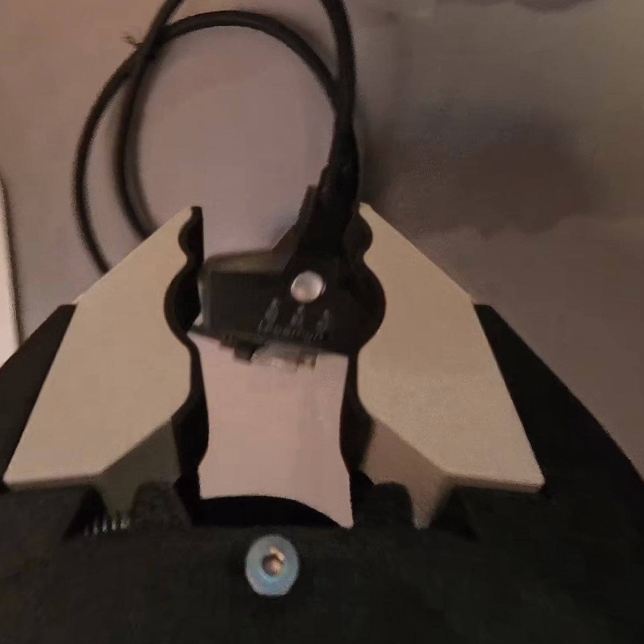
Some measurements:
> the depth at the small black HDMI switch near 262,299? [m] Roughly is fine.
~0.21 m
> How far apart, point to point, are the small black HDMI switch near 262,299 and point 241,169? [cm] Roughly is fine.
~8 cm
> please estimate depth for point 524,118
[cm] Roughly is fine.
~21 cm
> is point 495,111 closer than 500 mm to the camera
yes
